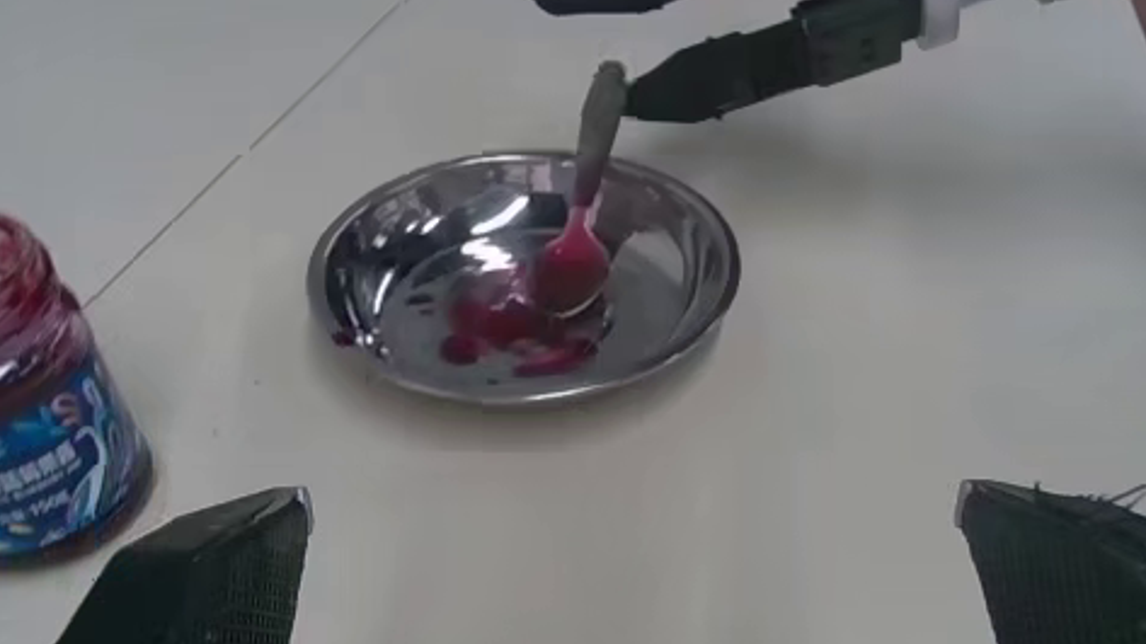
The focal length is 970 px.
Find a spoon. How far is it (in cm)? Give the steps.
Pixel: (573, 267)
Endpoints: (557, 316), (627, 89)
Span in pixels = √((627 - 557)² + (316 - 89)²) = 238 px
Real span ≈ 7.5 cm
Distance = focal length × real span / span in pixels = 970 × 7.5 / 238 = 30.6 cm
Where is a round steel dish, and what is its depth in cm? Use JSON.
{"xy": [439, 243], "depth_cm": 34.1}
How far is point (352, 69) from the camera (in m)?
0.47
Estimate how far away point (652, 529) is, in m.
0.26
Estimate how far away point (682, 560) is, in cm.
24.7
